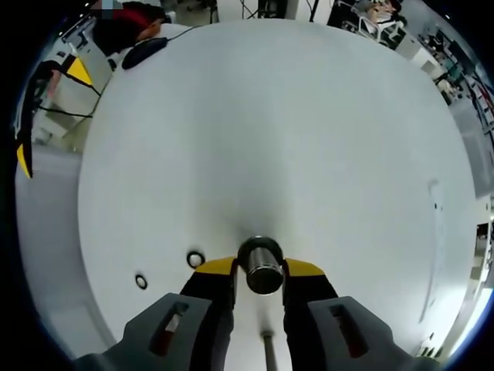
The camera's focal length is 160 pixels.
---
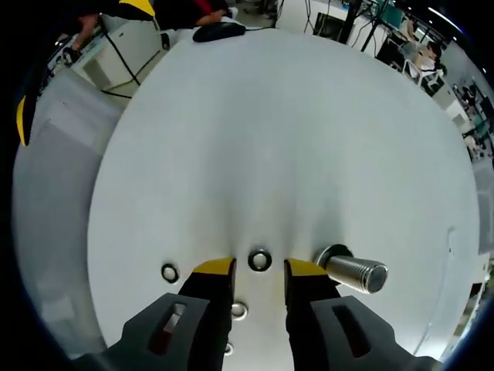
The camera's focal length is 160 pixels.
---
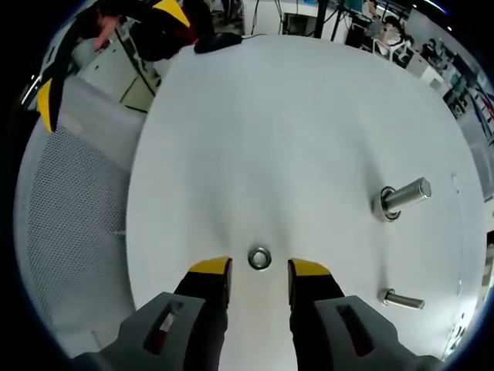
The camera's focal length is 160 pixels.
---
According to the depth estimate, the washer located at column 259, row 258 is 12.4cm from the camera.
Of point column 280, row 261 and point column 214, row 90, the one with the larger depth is point column 214, row 90.
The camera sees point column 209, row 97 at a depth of 18.6cm.
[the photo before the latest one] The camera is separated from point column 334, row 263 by 9.7cm.
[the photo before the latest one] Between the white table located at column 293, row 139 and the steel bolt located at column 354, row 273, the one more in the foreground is the steel bolt.
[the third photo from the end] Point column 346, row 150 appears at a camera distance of 15.6cm.
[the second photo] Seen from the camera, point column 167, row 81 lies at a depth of 18.5cm.
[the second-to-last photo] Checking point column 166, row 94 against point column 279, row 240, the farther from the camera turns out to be point column 166, row 94.
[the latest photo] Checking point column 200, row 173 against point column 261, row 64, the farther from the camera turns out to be point column 261, row 64.
